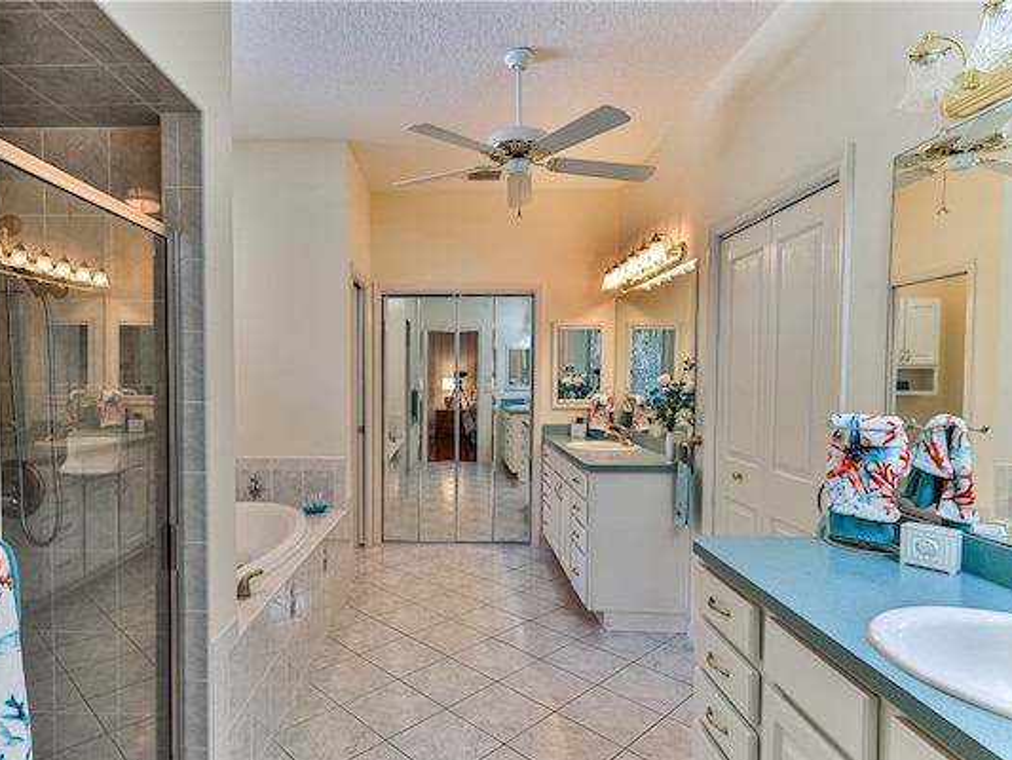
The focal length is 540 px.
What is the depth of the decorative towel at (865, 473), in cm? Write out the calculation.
Edge pixels: (874, 414), (858, 546)
Physical span ≈ 35.3 cm
Span in pixels = √((874 − 858)² + (546 − 414)²) = 133 px
Distance from the camera = focal length × physical span ÷ span in pixels = 540 × 35.3 ÷ 133 = 143.3 cm
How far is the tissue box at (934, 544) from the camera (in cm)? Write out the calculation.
Edge pixels: (899, 548), (962, 548)
Physical span ≈ 15.3 cm
Span in pixels = 962 − 899 = 63 px
Distance from the camera = focal length × physical span ÷ span in pixels = 540 × 15.3 ÷ 63 = 131.1 cm
